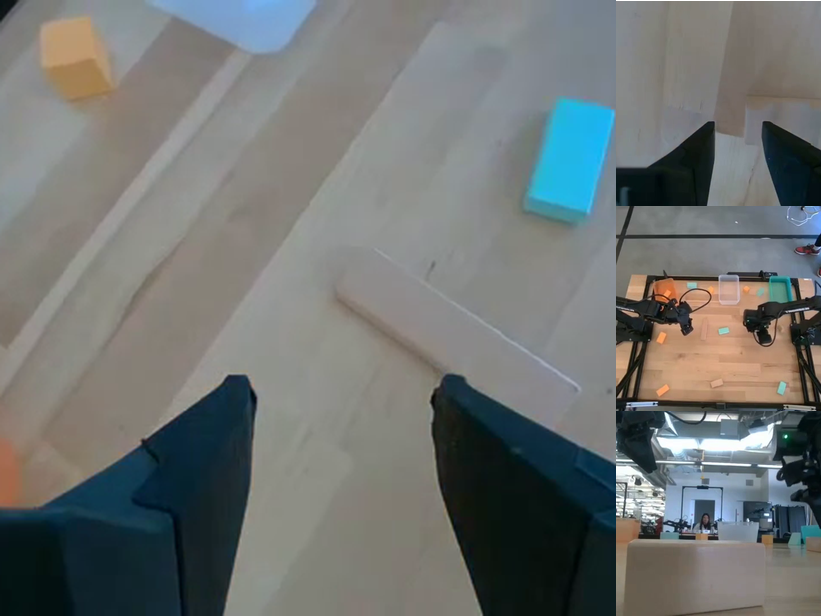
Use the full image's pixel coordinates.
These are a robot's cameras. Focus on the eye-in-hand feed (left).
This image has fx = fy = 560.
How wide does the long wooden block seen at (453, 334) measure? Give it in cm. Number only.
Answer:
3.2
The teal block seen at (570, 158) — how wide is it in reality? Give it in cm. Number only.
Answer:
3.1
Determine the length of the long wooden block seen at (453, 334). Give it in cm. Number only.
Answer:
13.1
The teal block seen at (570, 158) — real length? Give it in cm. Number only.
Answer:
6.5
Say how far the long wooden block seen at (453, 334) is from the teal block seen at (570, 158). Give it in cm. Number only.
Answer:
10.8
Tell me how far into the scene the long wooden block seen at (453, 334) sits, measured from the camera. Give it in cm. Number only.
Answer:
27.4
